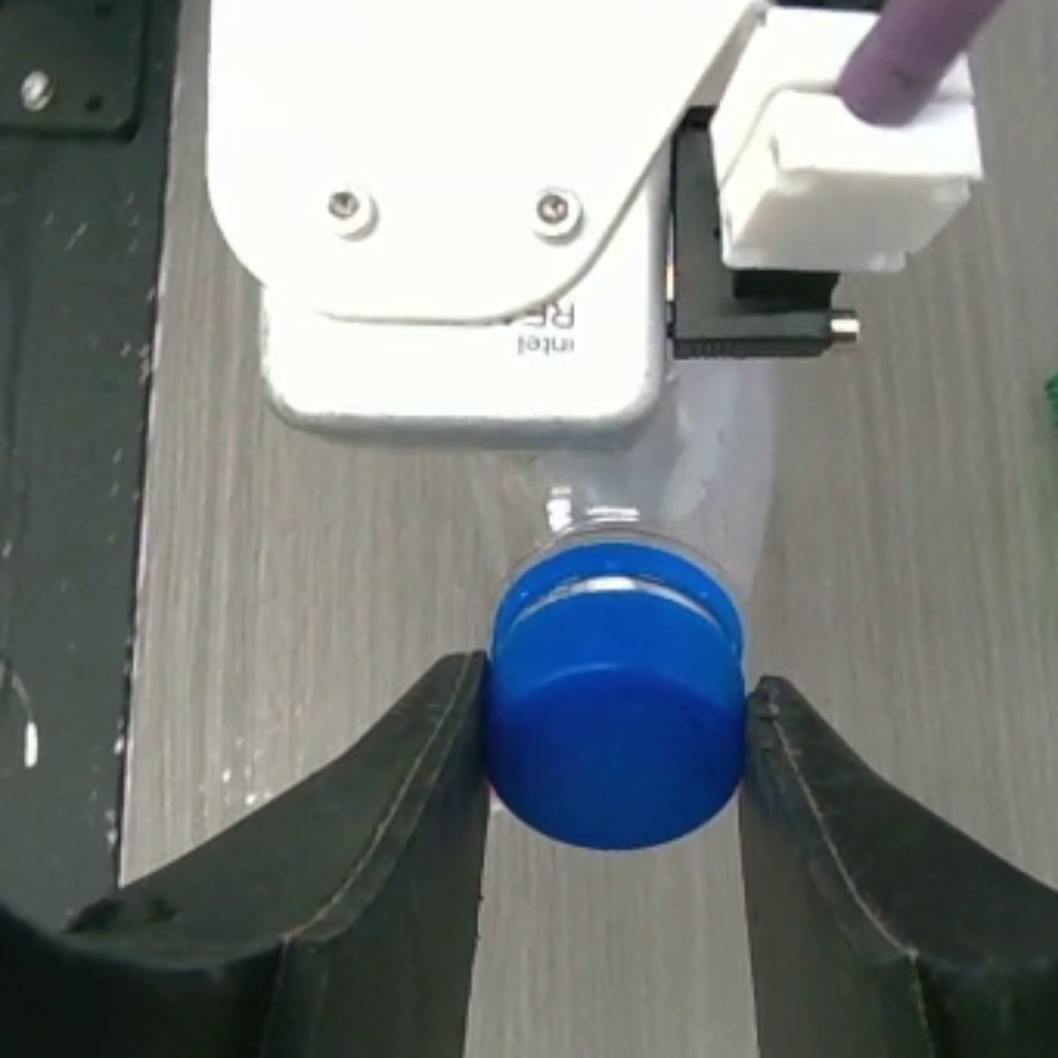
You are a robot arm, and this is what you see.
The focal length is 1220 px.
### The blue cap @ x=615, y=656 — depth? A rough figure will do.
It's about 0.13 meters away.

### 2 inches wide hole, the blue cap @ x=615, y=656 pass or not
yes

